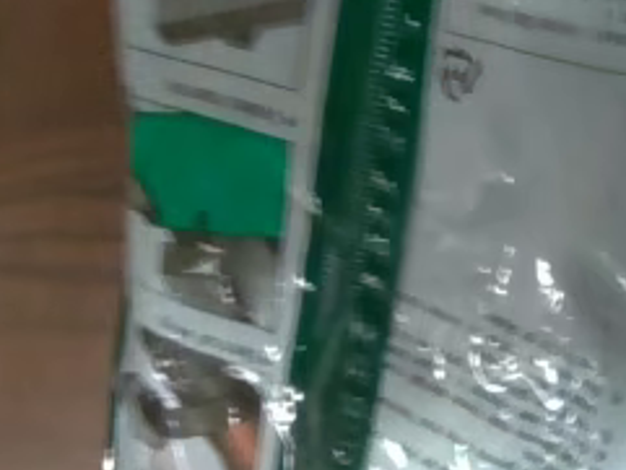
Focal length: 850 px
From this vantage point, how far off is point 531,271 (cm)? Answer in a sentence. Point 531,271 sits about 12.6 centimeters away.
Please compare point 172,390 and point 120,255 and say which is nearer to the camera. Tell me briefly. Looks like point 172,390.
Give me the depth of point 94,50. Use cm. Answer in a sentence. Point 94,50 sits about 20.7 centimeters away.
